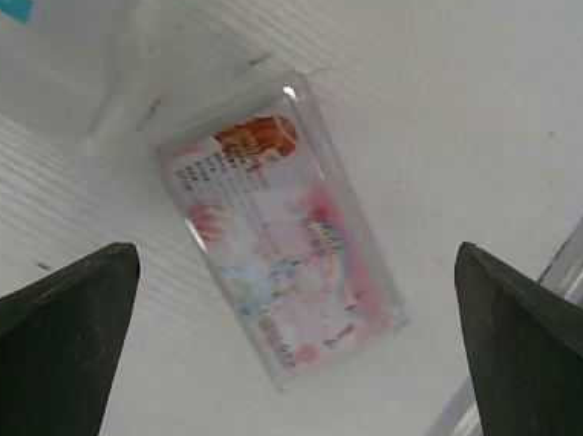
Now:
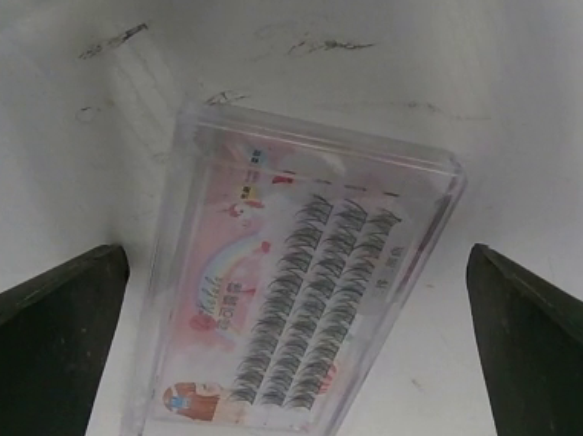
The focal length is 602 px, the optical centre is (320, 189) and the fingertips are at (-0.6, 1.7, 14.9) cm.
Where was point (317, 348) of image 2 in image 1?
[340, 266]
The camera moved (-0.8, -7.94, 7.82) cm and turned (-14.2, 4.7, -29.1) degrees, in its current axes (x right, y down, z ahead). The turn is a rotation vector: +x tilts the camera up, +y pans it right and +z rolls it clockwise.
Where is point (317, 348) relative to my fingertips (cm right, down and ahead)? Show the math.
In image 1: (340, 266)
Lens distortion: small
Without the rotation = (340, 266) rotated by (14.2, -4.7, 29.1) degrees = (290, 110)
Disparity in y = 110 − 348 = -238 px
Pixels from centre = 110 − 189 = -79 px
Depth = (focal length × move down − pixels from centre × move ahead) / disparity = (602 × (-7.94) − (-79) × 7.82) / (-238) = (-4779.88 − (-617.78)) / (-238) = -4162.1 / (-238) = 17.5 cm
Right of the camera = (x − centre x) × depth / focal length = (317 − 320) × 17.5 / 602 = -0.1 cm
Down from the camera = (y − centre y) × depth / focal length = (348 − 189) × 17.5 / 602 = 4.6 cm
Offset = (right, down, depth) − fingertips = (-0.1, 4.6, 17.5) − (-0.6, 1.7, 14.9) = (0.5, 2.9, 2.6) cm
Between the fingers? no
